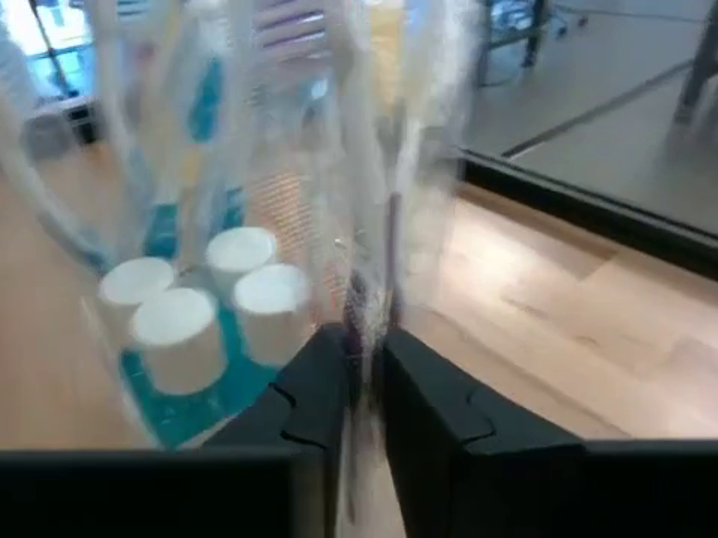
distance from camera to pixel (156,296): 131 mm.
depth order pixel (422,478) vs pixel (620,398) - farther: Pixel (620,398).
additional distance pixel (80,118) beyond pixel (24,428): 269 mm.
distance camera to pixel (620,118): 2678 mm.
